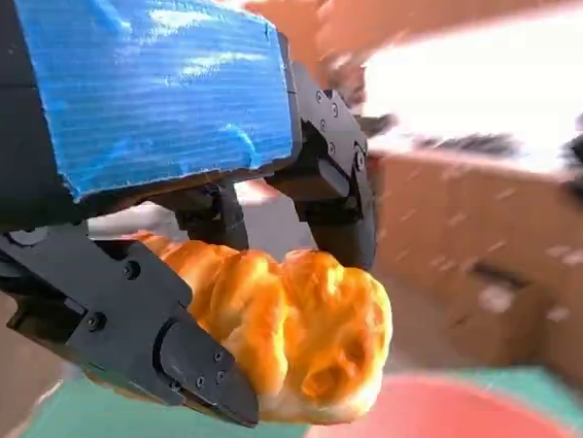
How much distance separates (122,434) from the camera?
375 mm

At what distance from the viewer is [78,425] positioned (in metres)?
0.383

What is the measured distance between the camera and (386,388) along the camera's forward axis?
0.315 m

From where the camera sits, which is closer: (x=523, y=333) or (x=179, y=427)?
(x=179, y=427)

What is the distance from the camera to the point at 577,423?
41.4 centimetres

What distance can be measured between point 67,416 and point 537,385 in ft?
1.731

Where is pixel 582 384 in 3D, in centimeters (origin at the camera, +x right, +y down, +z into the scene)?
(113.6, 64.7, 153.5)

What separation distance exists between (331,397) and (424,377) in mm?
230

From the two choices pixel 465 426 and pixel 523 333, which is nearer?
pixel 465 426

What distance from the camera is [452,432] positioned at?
0.306 metres

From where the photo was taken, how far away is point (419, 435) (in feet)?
1.005

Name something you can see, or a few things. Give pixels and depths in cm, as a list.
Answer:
- bread [305, 338]: 13.5 cm

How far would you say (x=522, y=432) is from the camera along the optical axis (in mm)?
290

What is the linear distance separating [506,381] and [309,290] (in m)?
0.462

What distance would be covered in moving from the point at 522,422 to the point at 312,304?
25.8cm

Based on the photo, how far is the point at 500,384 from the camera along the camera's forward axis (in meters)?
0.476

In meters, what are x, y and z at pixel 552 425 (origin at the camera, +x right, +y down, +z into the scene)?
(0.190, 0.150, 0.285)
